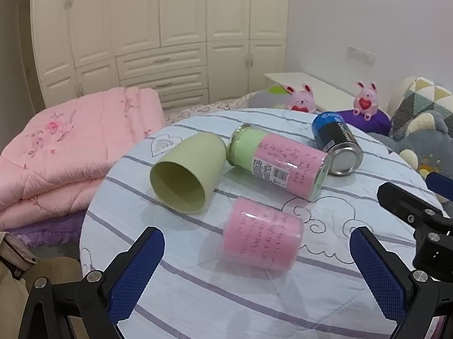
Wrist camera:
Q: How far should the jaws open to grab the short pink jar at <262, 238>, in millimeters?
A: ~67 millimeters
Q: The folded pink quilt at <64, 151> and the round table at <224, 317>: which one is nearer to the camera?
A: the round table
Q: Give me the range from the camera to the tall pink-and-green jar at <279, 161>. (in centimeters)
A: ~27.5 centimeters
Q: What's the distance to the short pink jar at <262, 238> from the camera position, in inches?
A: ~7.3 inches
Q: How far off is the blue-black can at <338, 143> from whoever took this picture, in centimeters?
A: ~30.7 centimeters
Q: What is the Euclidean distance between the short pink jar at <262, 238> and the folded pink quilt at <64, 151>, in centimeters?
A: ~85.3 centimeters
